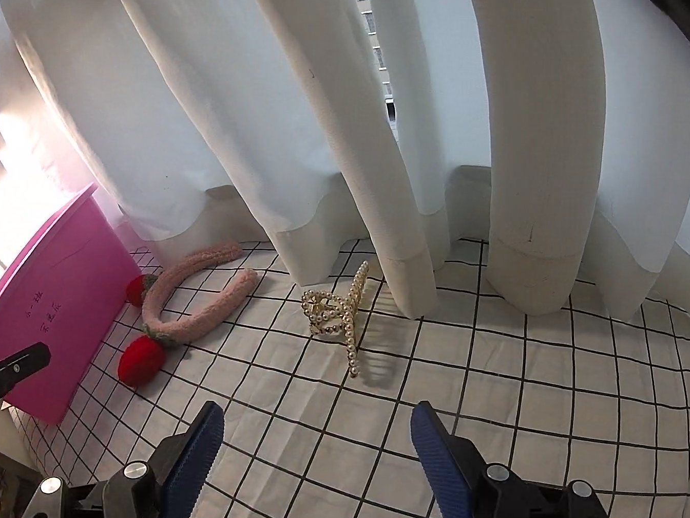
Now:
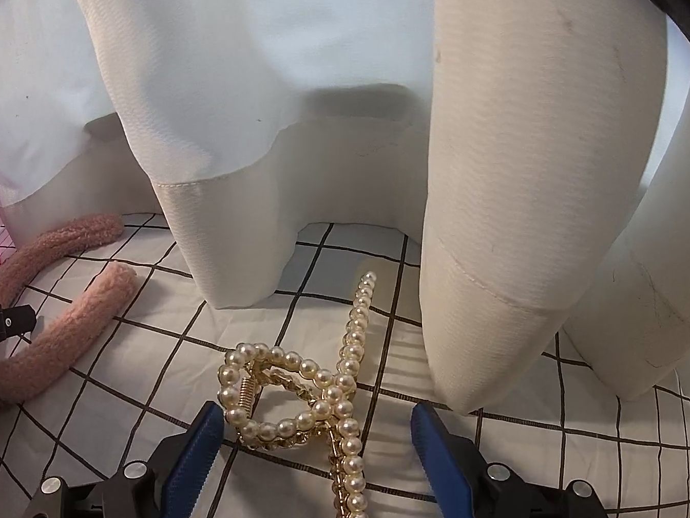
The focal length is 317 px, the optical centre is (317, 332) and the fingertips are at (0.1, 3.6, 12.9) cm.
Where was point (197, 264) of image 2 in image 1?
[291, 267]
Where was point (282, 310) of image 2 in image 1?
[331, 283]
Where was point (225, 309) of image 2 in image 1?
[305, 286]
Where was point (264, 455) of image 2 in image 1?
[321, 340]
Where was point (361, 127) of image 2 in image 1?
[359, 190]
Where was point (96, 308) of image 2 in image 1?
[238, 291]
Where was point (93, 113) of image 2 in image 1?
[211, 184]
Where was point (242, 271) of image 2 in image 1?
[311, 268]
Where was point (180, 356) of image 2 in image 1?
[284, 308]
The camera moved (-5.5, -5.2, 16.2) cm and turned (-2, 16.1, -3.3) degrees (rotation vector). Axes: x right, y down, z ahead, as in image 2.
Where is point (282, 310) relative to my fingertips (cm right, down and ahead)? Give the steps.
Match in image 1: (331, 283)
Lens distortion: small
Corrected for the turn = (331, 283) rotated by (2, -16.1, 3.3) degrees = (244, 268)
Disparity in y = 268 − 310 = -42 px
Pixels from centre = 268 − 332 = -64 px
Depth = (focal length × move down − pixels from centre × move ahead) / disparity = (317 × (-5.2) − (-64) × 16.2) / (-42) = (-1648.4 − (-1036.8)) / (-42) = -611.6 / (-42) = 14.6 cm
Right of the camera = (x − centre x) × depth / focal length = (282 − 317) × 14.6 / 317 = -1.6 cm
Down from the camera = (y − centre y) × depth / focal length = (310 − 332) × 14.6 / 317 = -1.0 cm
Offset = (right, down, depth) − fingertips = (-1.6, -1.0, 14.6) − (0.1, 3.6, 12.9) = (-1.7, -4.6, 1.7) cm
Between the fingers? no
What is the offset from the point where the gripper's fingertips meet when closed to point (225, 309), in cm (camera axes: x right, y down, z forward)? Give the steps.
Match in image 1: (305, 286)
Lens distortion: small
Corrected for the turn = (305, 286) rotated by (2, -16.1, 3.3) degrees = (215, 269)
Disparity in y = 269 − 309 = -40 px
Pixels from centre = 269 − 332 = -63 px
Depth = (focal length × move down − pixels from centre × move ahead) / disparity = (317 × (-5.2) − (-63) × 16.2) / (-40) = (-1648.4 − (-1020.6)) / (-40) = -627.8 / (-40) = 15.7 cm
Right of the camera = (x − centre x) × depth / focal length = (225 − 317) × 15.7 / 317 = -4.6 cm
Down from the camera = (y − centre y) × depth / focal length = (309 − 332) × 15.7 / 317 = -1.1 cm
Offset = (right, down, depth) − fingertips = (-4.6, -1.1, 15.7) − (0.1, 3.6, 12.9) = (-4.7, -4.7, 2.8) cm
Between the fingers? no
